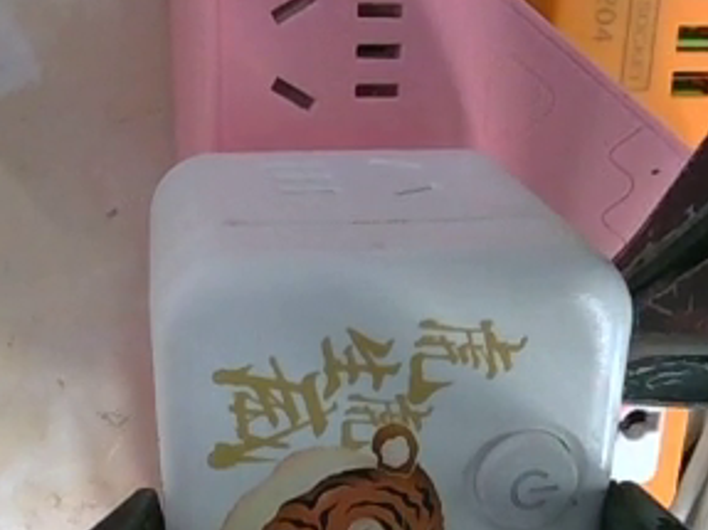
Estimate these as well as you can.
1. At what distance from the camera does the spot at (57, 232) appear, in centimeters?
19.1 cm.
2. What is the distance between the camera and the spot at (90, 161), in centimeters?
19.2 cm.
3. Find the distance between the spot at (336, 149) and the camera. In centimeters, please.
18.1 cm.
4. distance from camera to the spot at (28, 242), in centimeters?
18.8 cm.
